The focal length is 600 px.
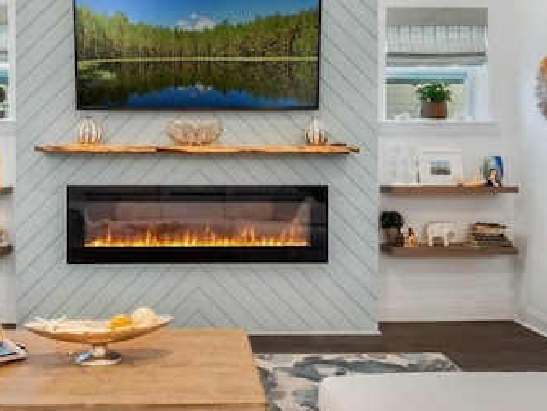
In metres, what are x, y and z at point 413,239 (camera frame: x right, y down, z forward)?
(0.96, 0.23, 4.37)

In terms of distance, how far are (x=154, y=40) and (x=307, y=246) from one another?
5.48 ft

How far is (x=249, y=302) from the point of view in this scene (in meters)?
3.97

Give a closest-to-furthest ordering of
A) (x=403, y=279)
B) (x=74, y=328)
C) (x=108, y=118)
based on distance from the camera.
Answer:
(x=74, y=328), (x=108, y=118), (x=403, y=279)

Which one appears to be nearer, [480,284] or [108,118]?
[108,118]

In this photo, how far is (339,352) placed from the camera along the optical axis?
12.0ft

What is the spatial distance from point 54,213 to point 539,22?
135 inches

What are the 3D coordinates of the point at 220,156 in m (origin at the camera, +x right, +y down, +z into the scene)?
(-0.35, -0.32, 3.91)

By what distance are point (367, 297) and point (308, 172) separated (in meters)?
0.90

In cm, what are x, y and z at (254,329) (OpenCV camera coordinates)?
(-13, 80, 397)

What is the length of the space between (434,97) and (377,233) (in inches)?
43.6

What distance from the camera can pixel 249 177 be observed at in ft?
12.9

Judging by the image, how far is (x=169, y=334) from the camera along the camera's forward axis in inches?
98.6

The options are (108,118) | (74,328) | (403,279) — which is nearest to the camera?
(74,328)

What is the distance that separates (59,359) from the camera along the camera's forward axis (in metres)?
2.15

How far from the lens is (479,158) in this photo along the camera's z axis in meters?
4.51

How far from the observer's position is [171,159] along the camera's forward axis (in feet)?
12.7

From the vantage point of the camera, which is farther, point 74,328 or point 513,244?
point 513,244

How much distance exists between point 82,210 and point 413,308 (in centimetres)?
243

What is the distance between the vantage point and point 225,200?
3923 millimetres

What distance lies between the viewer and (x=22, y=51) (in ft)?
12.0

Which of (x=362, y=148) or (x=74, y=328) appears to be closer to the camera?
(x=74, y=328)

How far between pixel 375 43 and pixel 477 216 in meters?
1.49
